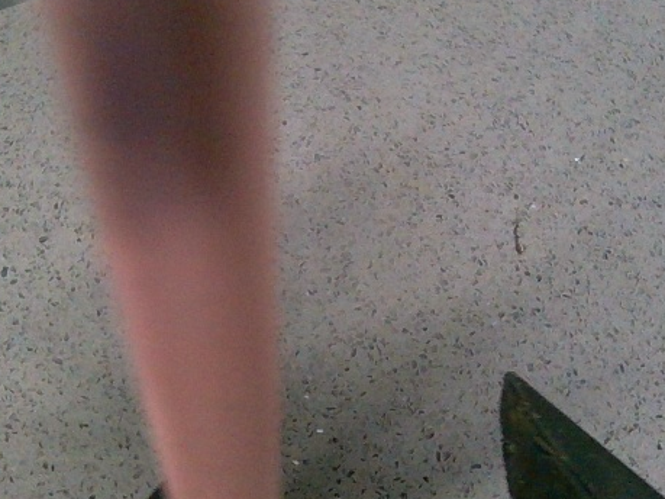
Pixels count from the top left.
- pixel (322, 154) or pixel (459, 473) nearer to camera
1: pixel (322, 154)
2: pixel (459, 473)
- 2
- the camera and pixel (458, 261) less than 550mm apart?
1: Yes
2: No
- 1
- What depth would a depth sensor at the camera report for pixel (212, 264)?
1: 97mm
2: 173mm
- 1
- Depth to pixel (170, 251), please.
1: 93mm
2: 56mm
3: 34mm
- 1
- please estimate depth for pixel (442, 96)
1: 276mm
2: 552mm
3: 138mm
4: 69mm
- 1
